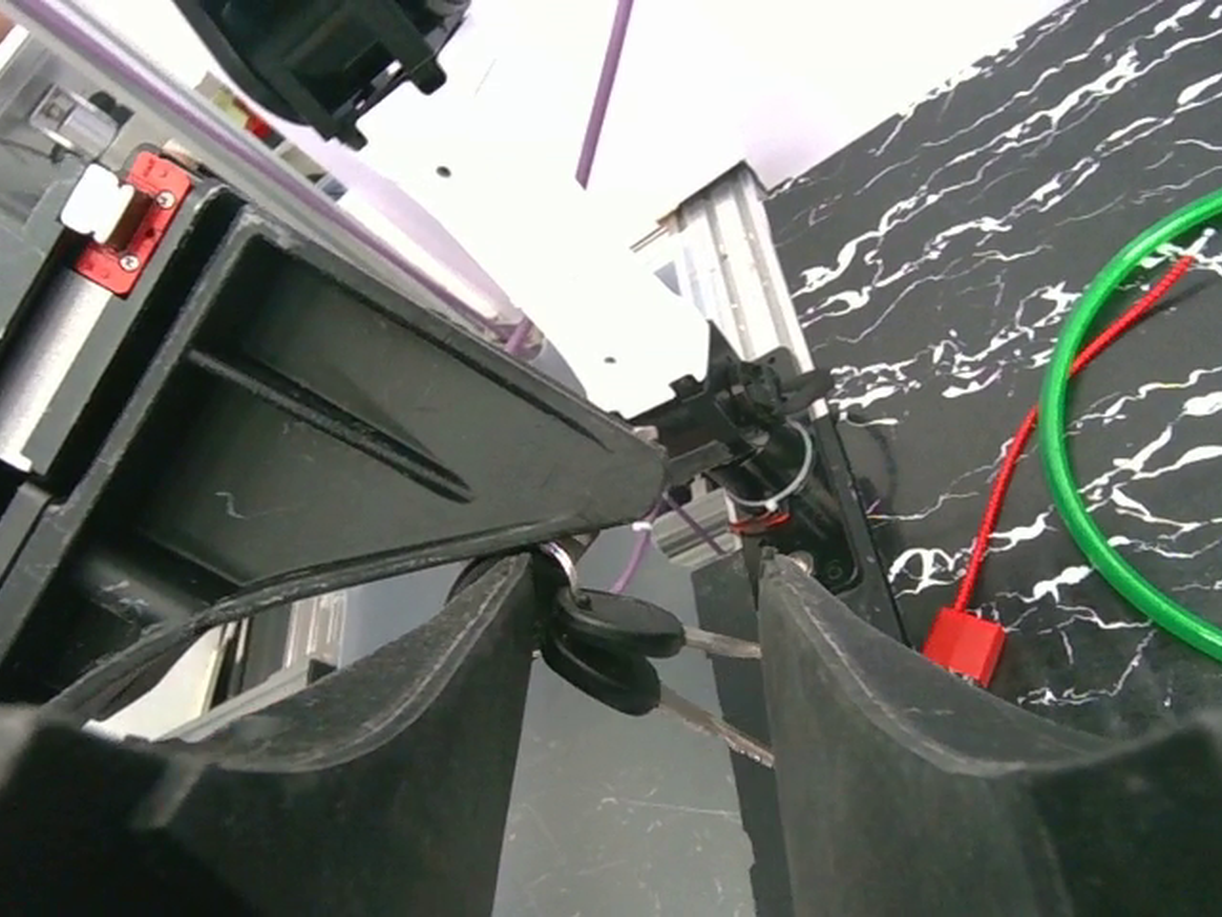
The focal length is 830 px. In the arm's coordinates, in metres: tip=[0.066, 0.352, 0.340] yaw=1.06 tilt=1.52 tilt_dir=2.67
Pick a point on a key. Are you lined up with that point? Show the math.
Key: pixel (615, 621)
Spot straight below the gripper: (1060, 864)
Gap right in the image ≈ -0.006 m
Gap up in the image ≈ -0.008 m (as if seen from straight overhead; perspective puts the point's pixel above the landing spot)
Image right, in the arm's axes = (cos(yaw), sin(yaw)) = (cos(1.06), sin(1.06)) = (0.489, 0.872)
Image up, in the arm's axes = (-sin(yaw), cos(yaw)) = (-0.872, 0.489)
Move = gap right × image right + gap up × image up = -0.006 × (0.489, 0.872) + (-0.008) × (-0.872, 0.489) = (0.004, -0.009) m
New position = tip + move = (0.066, 0.352) + (0.004, -0.009) = (0.070, 0.343) m
Distance to move = √(0.004² + (-0.009)²) = 0.010 m
Lined up (within 0.02 m)? 0.010 < 0.02, so yes
